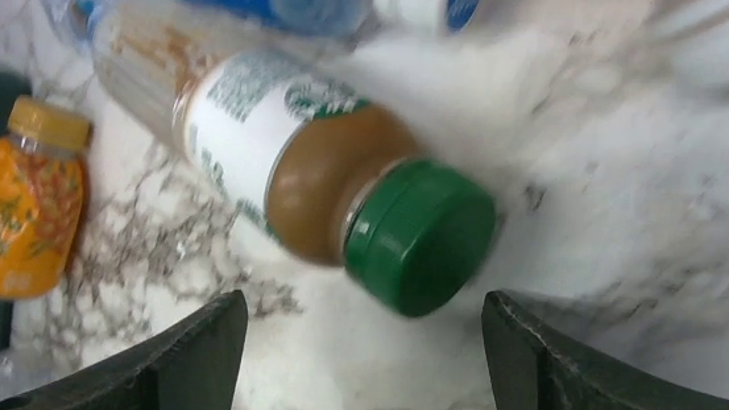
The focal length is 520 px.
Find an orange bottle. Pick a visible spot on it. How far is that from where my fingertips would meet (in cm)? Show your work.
Where the fingertips would meet: at (362, 305), depth ~ 14.9 cm
Orange bottle: at (19, 187), depth ~ 29.4 cm
Ahead = object depth - fingertip depth = 29.4 - 14.9 = 14.5 cm
Right of the fingertips ~ -20.3 cm
Down from the fingertips ~ -4.8 cm
Straight-line distance = sqrt(ahead**2 + right**2 + down**2) = sqrt(14.5**2 + (-20.3)**2 + (-4.8)**2) = 25.4 cm
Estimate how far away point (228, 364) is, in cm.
13.4
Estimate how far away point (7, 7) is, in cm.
42.2
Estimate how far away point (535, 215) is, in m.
0.144
